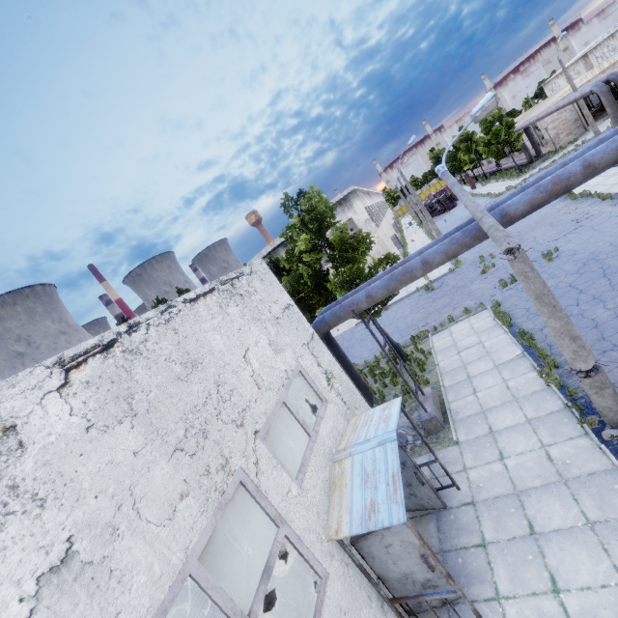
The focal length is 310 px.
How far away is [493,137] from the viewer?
126ft

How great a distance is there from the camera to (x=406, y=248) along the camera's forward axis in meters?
43.4

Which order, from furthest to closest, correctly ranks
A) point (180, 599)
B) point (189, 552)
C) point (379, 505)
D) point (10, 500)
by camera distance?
1. point (180, 599)
2. point (379, 505)
3. point (189, 552)
4. point (10, 500)

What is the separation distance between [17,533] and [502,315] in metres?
15.5

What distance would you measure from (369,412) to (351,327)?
64.0 ft

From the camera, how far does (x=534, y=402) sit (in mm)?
9031

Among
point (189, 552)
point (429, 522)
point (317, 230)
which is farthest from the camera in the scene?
point (317, 230)

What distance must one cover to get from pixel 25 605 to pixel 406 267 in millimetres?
9042

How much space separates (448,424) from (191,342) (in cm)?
900

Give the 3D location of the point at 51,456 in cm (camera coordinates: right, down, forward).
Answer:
(-260, 149, 313)

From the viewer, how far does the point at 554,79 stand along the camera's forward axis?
69.1 m

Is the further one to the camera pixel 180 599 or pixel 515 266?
pixel 180 599

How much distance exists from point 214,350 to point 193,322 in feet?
2.11

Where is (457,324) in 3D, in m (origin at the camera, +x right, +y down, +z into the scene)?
(7.63, 0.82, 15.90)

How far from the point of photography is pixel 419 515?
8.22 metres

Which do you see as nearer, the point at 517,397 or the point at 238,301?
the point at 238,301

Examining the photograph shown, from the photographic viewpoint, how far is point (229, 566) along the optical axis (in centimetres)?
1072

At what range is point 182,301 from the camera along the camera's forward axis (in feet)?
18.6

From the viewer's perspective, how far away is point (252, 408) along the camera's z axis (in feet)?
18.8

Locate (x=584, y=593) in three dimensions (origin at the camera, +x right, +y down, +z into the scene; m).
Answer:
(4.63, 4.78, 5.19)

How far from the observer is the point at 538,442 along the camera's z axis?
26.0ft

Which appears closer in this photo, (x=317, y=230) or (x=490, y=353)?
(x=490, y=353)

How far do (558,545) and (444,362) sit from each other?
8.11 metres
